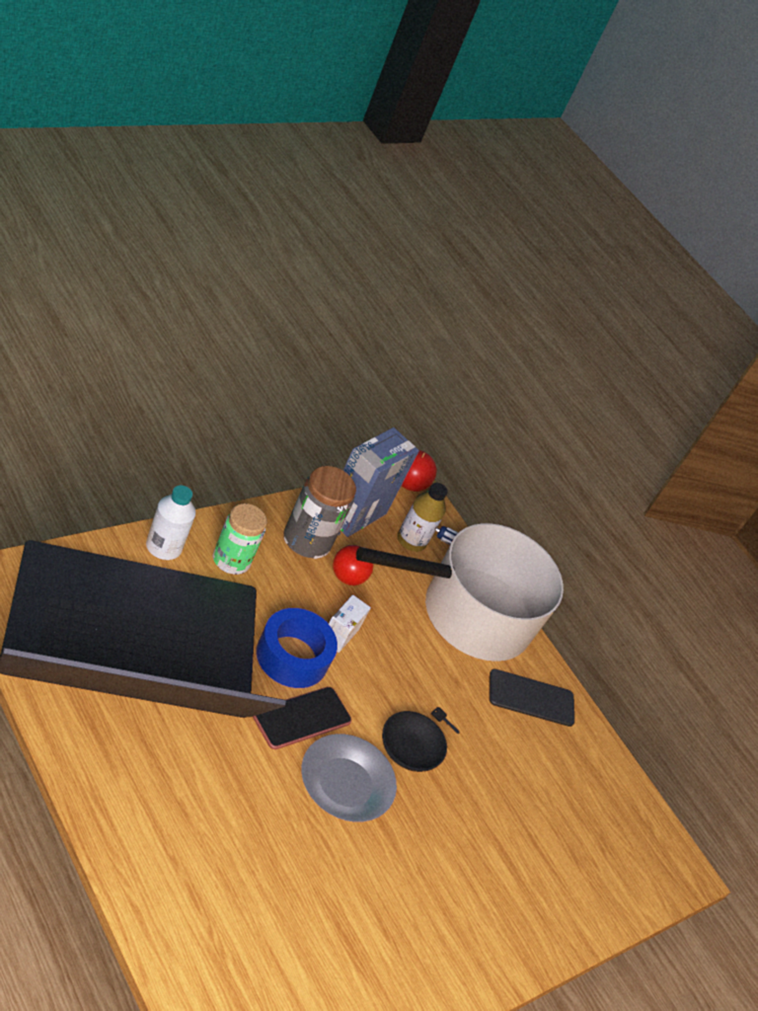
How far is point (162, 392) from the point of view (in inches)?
136.93

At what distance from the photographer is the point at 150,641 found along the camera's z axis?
1944 mm

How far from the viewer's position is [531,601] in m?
2.258

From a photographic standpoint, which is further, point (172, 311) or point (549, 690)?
point (172, 311)

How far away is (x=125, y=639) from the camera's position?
1.931 meters

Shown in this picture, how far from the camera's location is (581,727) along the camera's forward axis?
213.5 centimetres

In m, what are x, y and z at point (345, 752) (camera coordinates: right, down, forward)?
(-0.048, 0.360, 1.935)

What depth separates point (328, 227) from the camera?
4.260 m

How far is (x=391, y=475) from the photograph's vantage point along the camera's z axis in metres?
2.187

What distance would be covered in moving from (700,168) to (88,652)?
11.984 feet

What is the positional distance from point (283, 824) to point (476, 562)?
63.8cm

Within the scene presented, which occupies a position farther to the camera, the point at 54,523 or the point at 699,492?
the point at 699,492

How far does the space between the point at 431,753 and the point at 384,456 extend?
19.25 inches

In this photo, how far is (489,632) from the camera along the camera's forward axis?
2.111m

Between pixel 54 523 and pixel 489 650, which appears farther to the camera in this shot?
pixel 54 523

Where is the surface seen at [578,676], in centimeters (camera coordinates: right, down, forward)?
(49.6, 42.5, 329.8)

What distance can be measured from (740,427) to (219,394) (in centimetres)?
139.9
